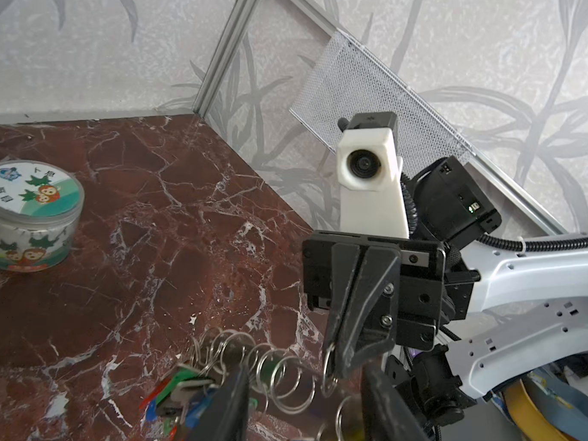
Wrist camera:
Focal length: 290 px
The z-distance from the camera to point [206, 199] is 0.593 m.
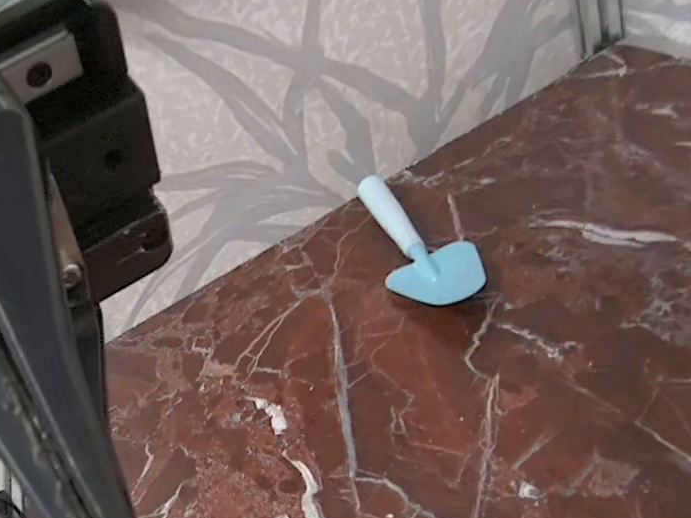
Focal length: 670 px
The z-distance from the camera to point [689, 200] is 0.607 m.
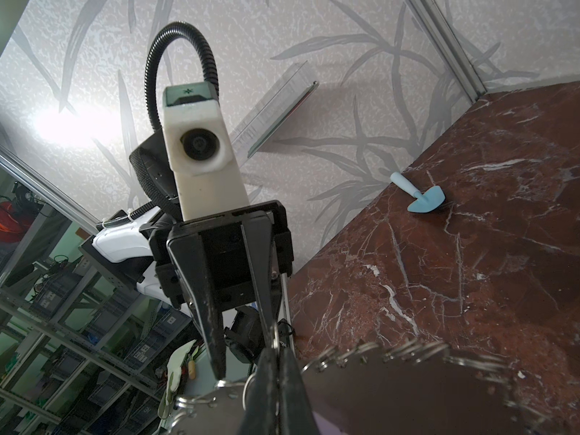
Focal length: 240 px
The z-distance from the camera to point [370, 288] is 0.496 m.
